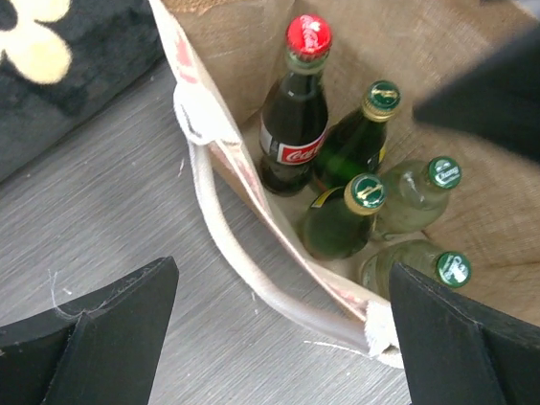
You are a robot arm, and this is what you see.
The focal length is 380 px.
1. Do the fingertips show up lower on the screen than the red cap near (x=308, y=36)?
yes
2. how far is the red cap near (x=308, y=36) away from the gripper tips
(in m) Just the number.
0.14
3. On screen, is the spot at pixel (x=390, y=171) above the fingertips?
yes
